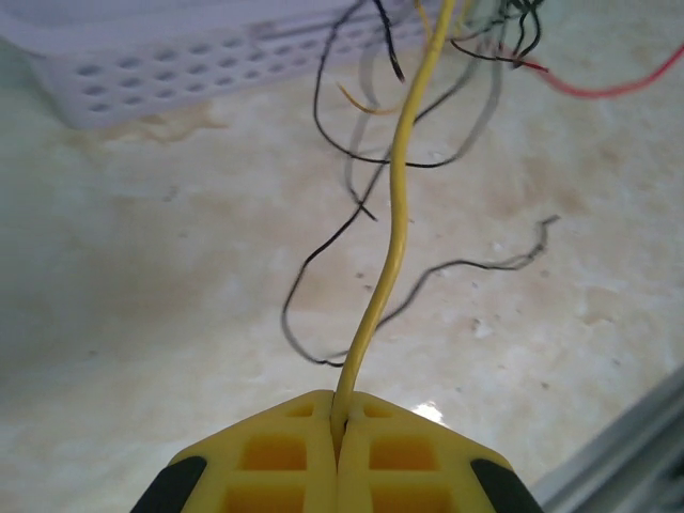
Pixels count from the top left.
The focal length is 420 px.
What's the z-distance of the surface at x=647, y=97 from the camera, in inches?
14.9 in.
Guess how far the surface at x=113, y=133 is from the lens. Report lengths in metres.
0.209 m.
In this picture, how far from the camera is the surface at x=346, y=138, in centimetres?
25.6 cm.
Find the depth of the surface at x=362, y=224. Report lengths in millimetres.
249 mm.
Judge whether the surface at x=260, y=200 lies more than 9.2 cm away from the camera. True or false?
True.
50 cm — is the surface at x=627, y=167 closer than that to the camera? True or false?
True.
